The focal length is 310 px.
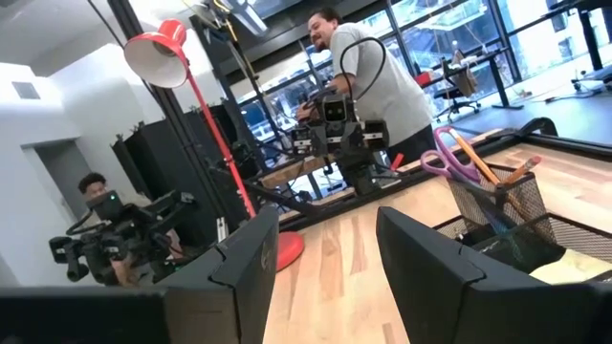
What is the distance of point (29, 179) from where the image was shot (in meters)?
3.240

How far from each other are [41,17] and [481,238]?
4.403 meters

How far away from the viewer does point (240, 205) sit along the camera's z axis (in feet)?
2.673

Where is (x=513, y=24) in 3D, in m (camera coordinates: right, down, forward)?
(2.516, -1.774, 3.723)

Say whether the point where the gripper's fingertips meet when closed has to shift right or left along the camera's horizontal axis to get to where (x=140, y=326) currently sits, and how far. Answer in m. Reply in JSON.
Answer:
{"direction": "left", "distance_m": 0.030}

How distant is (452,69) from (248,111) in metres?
2.578

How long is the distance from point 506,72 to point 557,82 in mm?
593

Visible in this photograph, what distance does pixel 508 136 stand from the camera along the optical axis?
0.710m

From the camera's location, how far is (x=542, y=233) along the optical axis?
1.119 ft

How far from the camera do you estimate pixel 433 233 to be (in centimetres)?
8.2

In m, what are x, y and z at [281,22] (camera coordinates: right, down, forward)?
(-0.310, -1.931, 4.029)

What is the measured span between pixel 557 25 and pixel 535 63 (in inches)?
18.30

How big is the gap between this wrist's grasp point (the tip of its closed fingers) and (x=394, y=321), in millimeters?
303

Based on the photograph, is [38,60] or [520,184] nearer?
[520,184]

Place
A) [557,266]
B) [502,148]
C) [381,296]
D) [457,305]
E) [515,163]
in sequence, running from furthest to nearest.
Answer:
[502,148]
[515,163]
[381,296]
[557,266]
[457,305]

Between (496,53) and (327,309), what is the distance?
4.382 m

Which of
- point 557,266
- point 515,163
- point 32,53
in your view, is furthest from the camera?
point 32,53

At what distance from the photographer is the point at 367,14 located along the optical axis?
400.6 centimetres

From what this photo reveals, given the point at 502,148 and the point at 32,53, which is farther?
the point at 32,53

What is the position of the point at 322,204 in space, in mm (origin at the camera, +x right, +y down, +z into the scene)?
(44, 83, 798)

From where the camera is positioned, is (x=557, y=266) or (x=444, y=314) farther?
(x=557, y=266)

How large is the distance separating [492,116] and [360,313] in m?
4.128

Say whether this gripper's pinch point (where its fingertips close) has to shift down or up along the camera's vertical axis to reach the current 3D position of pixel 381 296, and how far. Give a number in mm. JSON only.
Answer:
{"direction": "down", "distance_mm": 145}

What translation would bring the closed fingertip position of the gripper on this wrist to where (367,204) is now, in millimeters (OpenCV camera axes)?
(137, 59, 631)

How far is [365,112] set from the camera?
4.397 feet

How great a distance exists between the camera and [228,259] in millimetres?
68

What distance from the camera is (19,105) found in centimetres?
343.7
